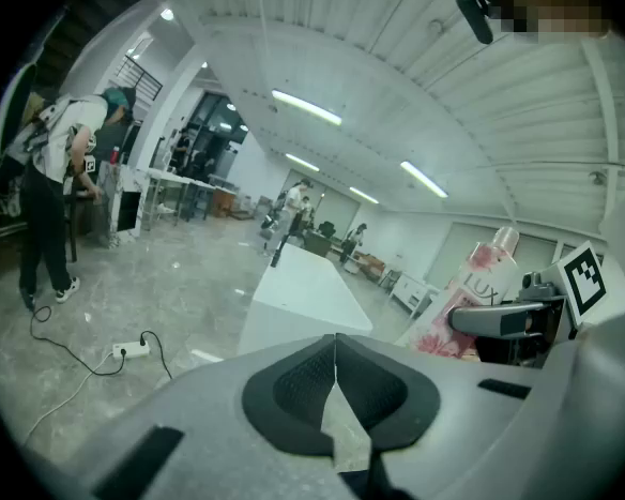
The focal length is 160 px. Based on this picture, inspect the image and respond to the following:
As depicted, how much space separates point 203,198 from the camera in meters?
3.485

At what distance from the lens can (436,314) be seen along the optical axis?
0.154m

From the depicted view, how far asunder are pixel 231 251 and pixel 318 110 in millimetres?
2660

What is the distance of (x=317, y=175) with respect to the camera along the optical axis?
5.368 m

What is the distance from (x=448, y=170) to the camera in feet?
7.344

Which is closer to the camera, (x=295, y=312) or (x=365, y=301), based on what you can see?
(x=295, y=312)

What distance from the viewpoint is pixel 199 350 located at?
2.788 ft

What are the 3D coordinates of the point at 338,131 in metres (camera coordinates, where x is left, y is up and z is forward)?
(-0.510, 2.547, 2.991)

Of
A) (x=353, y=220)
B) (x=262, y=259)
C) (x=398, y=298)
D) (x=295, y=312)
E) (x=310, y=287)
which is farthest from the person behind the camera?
(x=353, y=220)

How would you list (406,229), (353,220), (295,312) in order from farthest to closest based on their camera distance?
(353,220) → (406,229) → (295,312)

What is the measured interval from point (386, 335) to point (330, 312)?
1753mm

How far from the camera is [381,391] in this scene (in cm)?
5.8

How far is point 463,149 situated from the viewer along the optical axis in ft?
5.252

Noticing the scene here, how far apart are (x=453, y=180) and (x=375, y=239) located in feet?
11.538

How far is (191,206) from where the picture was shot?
2.896 meters

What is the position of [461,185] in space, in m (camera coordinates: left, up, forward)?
(-2.927, 1.325, 2.334)

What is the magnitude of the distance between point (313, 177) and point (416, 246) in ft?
13.394

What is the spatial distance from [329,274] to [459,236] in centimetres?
374.8

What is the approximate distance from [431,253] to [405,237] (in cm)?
120.0

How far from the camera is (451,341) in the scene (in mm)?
122

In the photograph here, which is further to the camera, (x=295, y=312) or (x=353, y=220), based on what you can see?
(x=353, y=220)

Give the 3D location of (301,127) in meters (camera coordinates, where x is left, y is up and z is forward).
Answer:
(0.330, 3.024, 3.497)

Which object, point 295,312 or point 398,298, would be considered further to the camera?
point 398,298
